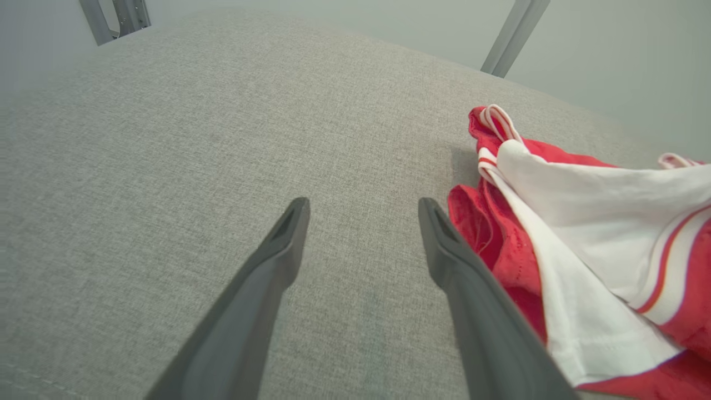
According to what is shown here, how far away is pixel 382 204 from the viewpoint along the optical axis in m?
0.180

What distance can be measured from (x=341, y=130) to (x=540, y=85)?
732 mm

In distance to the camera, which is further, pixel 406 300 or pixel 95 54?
pixel 95 54

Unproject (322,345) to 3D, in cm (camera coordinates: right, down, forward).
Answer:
(-1.6, 7.5, 12.9)

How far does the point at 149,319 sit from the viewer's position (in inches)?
4.83

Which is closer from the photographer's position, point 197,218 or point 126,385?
point 126,385

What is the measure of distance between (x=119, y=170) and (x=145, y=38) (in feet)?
0.669

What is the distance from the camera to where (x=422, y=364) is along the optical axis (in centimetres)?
13.2

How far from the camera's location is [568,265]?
0.138m

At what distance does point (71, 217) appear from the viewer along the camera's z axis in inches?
5.50

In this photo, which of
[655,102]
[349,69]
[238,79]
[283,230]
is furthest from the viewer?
[655,102]

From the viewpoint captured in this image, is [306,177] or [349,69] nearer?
[306,177]

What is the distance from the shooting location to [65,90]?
19.8 cm

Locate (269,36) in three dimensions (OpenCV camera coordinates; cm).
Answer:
(-10.5, -18.4, 32.0)

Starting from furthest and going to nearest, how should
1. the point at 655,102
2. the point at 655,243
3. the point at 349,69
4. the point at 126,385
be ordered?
the point at 655,102
the point at 349,69
the point at 655,243
the point at 126,385

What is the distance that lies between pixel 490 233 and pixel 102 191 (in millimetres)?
229

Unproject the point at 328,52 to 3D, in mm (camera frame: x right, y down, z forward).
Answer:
(-33, -161, 315)

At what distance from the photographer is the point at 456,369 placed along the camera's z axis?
133mm

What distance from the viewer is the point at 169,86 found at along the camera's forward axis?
0.715 ft

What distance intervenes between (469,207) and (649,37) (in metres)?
0.797

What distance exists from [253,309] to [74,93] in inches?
10.13

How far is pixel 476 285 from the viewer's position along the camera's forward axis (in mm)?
68

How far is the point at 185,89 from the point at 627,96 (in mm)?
970
